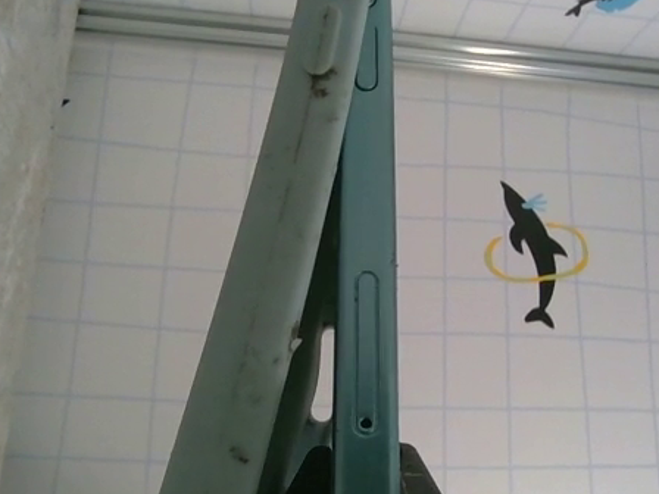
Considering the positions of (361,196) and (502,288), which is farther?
(502,288)

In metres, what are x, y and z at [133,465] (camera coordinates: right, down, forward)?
(-0.207, 0.230, 0.601)

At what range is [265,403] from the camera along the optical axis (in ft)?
0.243

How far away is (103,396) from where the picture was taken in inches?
24.29

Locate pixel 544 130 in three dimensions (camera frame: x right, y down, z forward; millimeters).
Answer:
(284, -154, 755)

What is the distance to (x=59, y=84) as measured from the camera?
2.032 ft

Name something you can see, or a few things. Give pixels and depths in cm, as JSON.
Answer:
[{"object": "case", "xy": [269, 275], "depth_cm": 7.9}]

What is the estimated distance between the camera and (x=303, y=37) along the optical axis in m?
0.090

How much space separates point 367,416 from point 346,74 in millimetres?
50

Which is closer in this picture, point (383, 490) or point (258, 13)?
point (383, 490)

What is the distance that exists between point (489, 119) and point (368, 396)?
731mm

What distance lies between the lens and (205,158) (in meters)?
0.702

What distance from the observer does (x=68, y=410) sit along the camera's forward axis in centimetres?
60.9

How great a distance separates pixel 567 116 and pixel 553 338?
29.9 cm

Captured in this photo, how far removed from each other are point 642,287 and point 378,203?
2.433ft

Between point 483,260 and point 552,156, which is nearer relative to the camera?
point 483,260

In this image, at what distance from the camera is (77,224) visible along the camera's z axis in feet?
2.180

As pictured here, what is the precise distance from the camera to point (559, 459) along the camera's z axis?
64.7 cm
